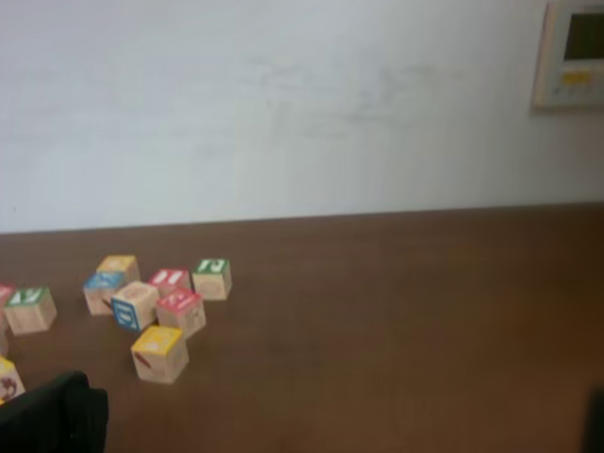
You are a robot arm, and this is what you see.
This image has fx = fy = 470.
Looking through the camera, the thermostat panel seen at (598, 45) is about 55.4 centimetres away.
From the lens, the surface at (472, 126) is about 60.4 centimetres away.
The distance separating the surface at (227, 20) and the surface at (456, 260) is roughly 38.2 centimetres.
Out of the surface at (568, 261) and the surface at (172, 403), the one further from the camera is the surface at (568, 261).
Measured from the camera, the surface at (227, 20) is 54.2 centimetres away.
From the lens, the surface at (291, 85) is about 57.5 centimetres away.
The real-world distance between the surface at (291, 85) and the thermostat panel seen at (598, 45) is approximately 38.1 centimetres.
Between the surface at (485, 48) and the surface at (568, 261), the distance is 27.6 centimetres.
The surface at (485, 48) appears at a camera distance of 56.4 centimetres.
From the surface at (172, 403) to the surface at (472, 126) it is 48.7 centimetres.
